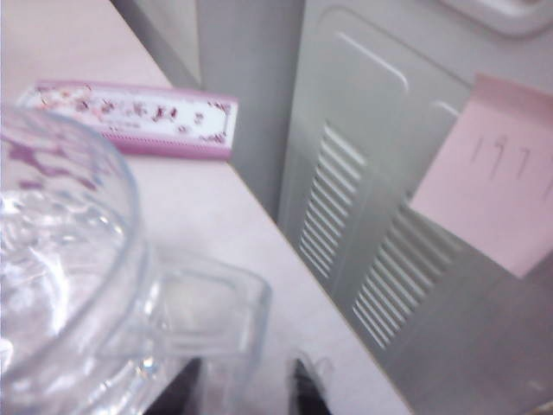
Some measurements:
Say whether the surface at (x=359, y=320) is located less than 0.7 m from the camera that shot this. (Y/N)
Y

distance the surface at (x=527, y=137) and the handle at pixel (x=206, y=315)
0.16 m

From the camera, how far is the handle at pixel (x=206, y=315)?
0.17 m

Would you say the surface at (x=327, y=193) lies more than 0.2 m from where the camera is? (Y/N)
Y

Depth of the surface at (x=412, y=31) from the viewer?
0.21 m

